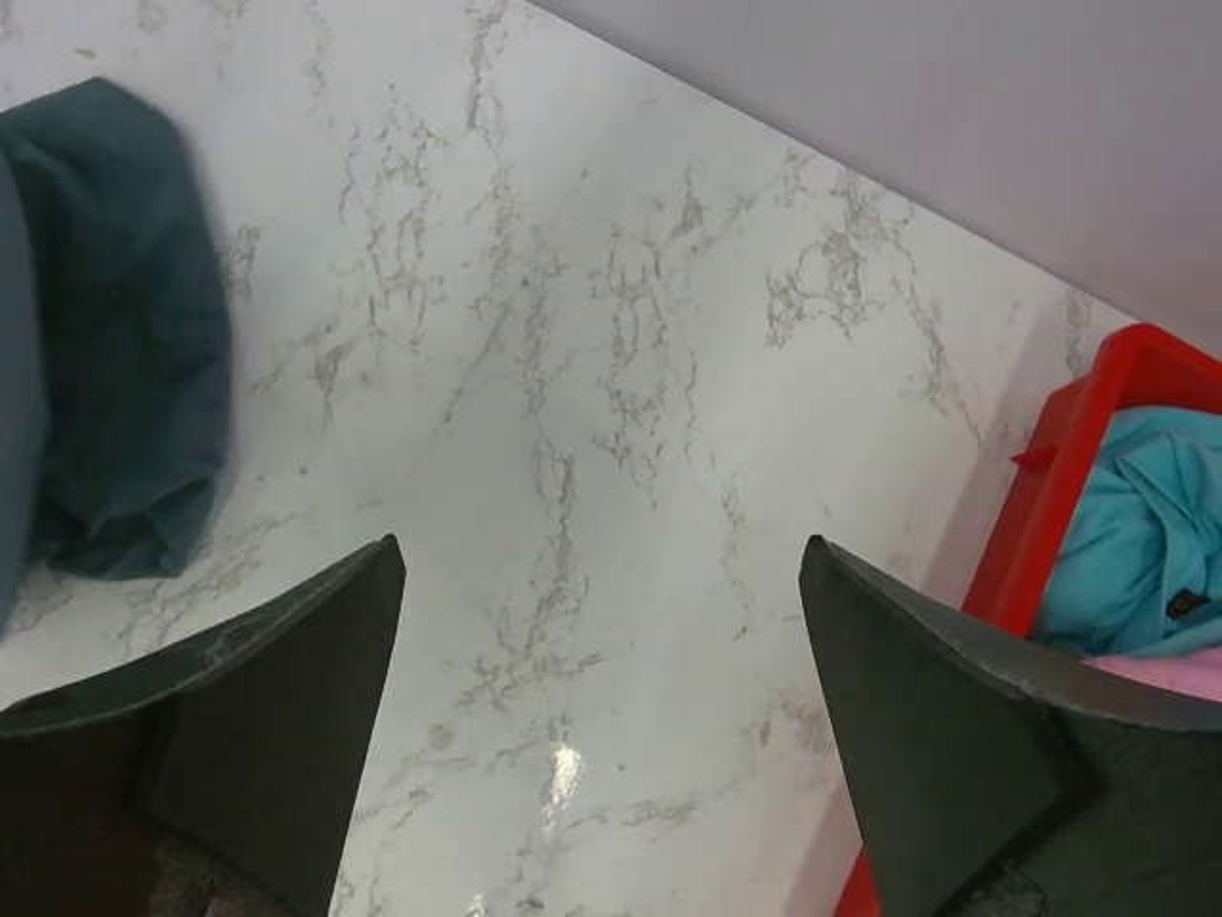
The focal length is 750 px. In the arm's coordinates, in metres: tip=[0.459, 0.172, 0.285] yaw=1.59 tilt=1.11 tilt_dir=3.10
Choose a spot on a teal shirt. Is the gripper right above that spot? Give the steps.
Teal shirt: at (1146, 516)
Spot straight below the gripper: (545, 613)
Error right in the image ≈ 0.310 m
Error up in the image ≈ 0.044 m
Image right, in the arm's axes = (cos(yaw), sin(yaw)) = (cos(1.59), sin(1.59)) = (-0.019, 1.000)
Image up, in the arm's axes = (-sin(yaw), cos(yaw)) = (-1.000, -0.019)
Move = error right * image right + error up * image up = 0.310 * (-0.019, 1.000) + 0.044 * (-1.000, -0.019) = (-0.050, 0.309) m
Goal = tip + move = (0.459, 0.172) + (-0.050, 0.309) = (0.409, 0.481) m
Distance to move = sqrt((-0.050)^2 + 0.309^2) = 0.313 m
Lined up (within 0.02 m)? 0.313 >= 0.02, so no
